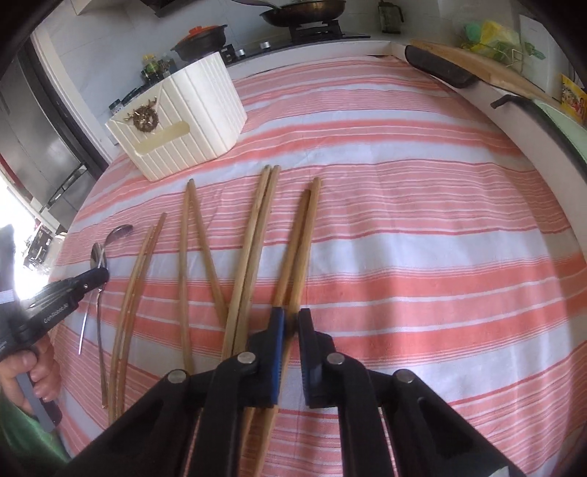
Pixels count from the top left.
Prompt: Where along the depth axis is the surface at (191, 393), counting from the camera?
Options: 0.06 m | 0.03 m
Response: 0.06 m

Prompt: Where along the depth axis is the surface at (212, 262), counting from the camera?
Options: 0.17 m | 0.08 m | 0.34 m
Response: 0.17 m

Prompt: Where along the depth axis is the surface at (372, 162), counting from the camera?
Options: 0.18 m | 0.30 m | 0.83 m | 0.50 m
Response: 0.18 m

